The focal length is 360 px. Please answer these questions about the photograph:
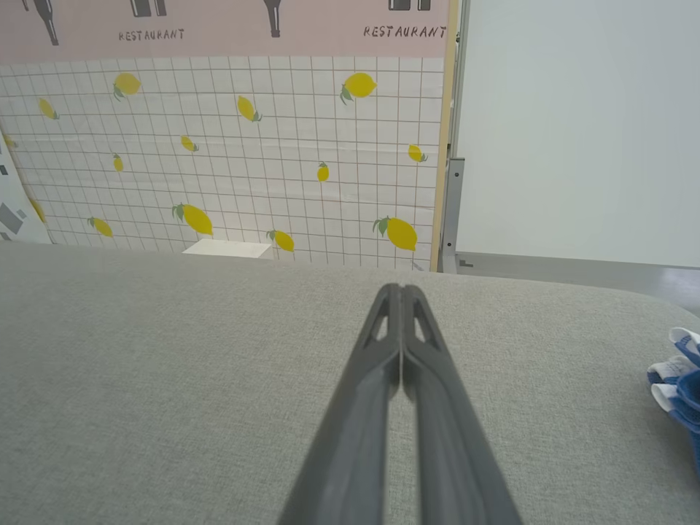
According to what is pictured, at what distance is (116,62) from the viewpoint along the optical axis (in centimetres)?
93.5

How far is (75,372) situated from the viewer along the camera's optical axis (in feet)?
1.02

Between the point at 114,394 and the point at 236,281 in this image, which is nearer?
the point at 114,394

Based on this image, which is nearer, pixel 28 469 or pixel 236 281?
pixel 28 469

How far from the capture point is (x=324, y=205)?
38.60 inches

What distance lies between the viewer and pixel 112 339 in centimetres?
34.8

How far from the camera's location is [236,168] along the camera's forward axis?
994 mm

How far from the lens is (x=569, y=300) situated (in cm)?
38.6

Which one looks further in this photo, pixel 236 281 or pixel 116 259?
pixel 116 259

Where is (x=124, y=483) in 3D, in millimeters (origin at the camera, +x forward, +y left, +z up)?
(230, 137, -135)

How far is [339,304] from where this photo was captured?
0.39 meters

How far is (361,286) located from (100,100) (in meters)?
0.99

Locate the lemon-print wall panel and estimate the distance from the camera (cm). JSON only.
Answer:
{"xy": [249, 160], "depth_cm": 97.5}

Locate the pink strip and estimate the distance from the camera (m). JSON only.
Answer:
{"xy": [214, 29], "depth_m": 0.845}

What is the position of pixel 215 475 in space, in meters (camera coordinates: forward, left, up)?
(0.231, 0.083, -0.131)

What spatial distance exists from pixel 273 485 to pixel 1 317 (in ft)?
1.19

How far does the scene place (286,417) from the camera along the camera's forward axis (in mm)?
263

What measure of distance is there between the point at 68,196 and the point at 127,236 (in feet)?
0.69

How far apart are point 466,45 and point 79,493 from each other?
1.05m
